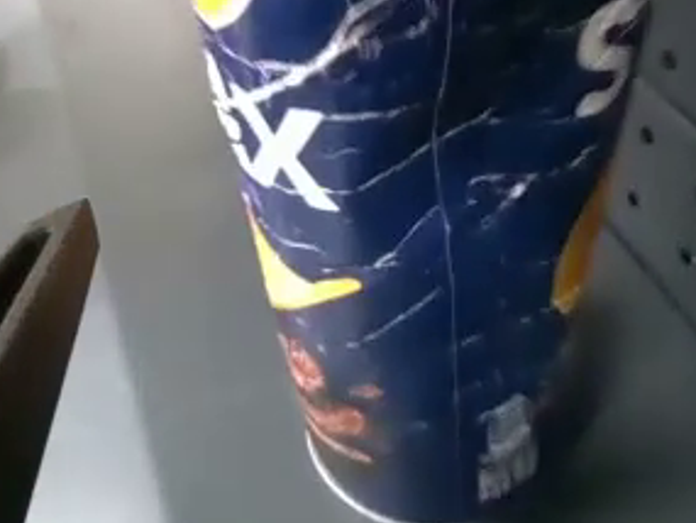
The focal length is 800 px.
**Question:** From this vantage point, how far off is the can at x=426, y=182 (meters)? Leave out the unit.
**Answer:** 0.107

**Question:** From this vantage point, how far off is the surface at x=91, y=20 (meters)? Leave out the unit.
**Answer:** 0.346

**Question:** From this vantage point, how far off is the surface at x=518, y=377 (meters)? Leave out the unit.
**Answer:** 0.151

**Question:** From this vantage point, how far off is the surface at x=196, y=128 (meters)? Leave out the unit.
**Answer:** 0.295

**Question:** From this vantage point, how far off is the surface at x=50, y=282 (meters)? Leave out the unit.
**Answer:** 0.105

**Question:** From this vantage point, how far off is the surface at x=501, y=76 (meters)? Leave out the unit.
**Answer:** 0.098

